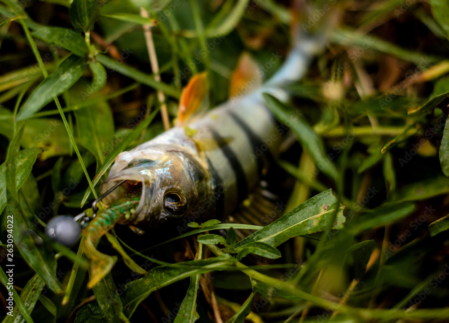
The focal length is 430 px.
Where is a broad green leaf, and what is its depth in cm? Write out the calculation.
Position in the image: (164, 281)
Endpoints: (121, 298), (226, 257)
Size in the image = sqrt((226 - 121)^2 + (298 - 257)^2) = 113 px
Actual size: about 3.5 cm
Distance = focal length * actual size / size in the image = 430 * 3.5 / 113 = 13.3 cm
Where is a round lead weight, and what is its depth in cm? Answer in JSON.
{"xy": [63, 230], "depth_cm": 11.6}
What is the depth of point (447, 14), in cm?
16.7
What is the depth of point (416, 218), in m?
0.182
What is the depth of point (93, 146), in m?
0.155
